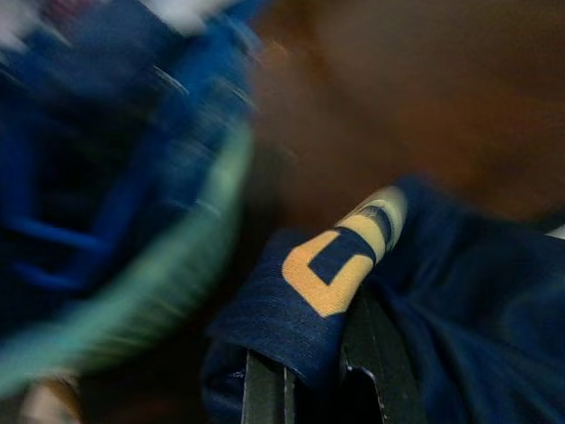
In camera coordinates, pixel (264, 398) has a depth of 62 millimeters.
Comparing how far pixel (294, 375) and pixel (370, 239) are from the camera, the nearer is pixel (294, 375).
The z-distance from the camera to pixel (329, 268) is 76 millimeters.
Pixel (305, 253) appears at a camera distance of 78 millimeters.
